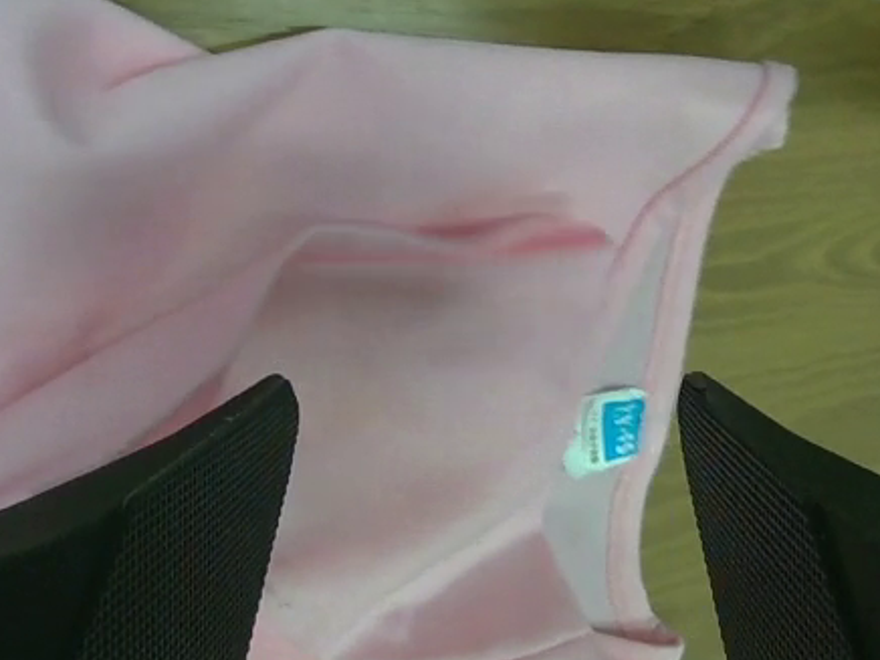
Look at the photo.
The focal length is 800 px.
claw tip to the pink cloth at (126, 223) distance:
82 mm.
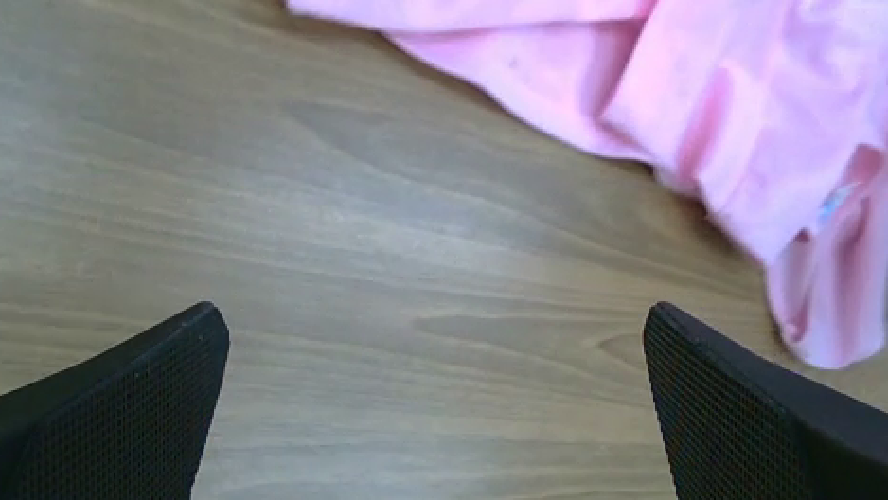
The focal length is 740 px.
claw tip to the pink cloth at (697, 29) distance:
242 mm.
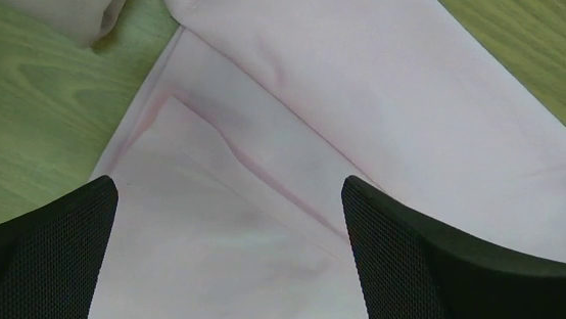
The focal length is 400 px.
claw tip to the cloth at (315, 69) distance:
91 mm.
